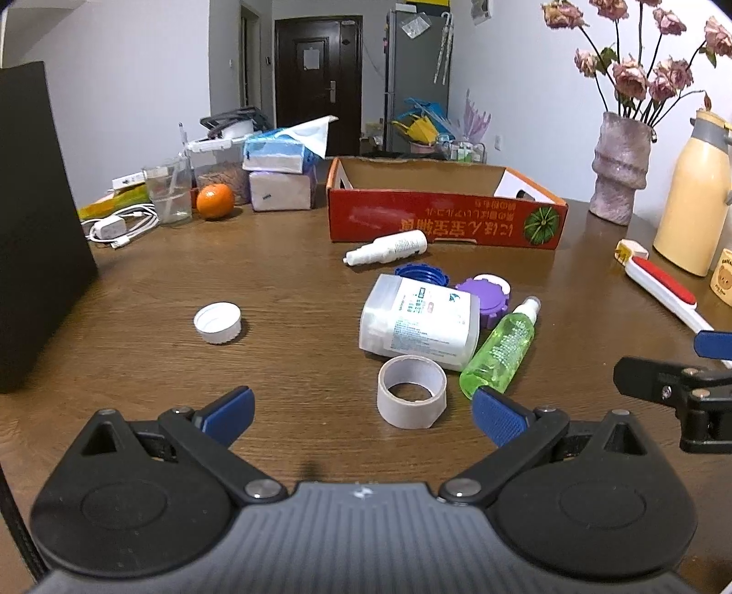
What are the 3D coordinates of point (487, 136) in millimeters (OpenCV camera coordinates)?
(794, -1082, 1910)

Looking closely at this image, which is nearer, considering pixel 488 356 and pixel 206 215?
pixel 488 356

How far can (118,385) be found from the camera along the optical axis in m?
0.22

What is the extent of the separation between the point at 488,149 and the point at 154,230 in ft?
6.67

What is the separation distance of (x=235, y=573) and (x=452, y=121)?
3111mm

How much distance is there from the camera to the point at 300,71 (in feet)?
12.46

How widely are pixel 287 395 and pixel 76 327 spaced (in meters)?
0.27

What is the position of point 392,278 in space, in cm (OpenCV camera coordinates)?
(2.3, -2.2, 27.6)

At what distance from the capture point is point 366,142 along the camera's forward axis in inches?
165.84

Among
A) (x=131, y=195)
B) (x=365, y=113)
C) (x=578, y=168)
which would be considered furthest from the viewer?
(x=365, y=113)

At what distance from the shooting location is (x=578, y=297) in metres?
0.34

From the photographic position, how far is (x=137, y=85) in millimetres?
1930

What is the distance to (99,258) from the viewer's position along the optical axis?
16.49 inches

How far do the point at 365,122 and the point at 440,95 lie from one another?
1868mm

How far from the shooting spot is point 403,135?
2.74 meters

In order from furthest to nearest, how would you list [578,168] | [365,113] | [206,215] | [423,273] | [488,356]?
1. [365,113]
2. [578,168]
3. [206,215]
4. [423,273]
5. [488,356]

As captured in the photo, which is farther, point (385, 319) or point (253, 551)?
point (385, 319)

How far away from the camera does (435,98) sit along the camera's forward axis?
265.6cm

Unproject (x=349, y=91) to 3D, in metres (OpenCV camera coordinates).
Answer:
(-0.203, -2.908, 4.002)

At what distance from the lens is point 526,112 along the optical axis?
4.562 ft

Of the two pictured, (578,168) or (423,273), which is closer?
(423,273)

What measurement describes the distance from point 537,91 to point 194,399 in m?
1.77

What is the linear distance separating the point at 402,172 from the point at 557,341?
17.19 inches
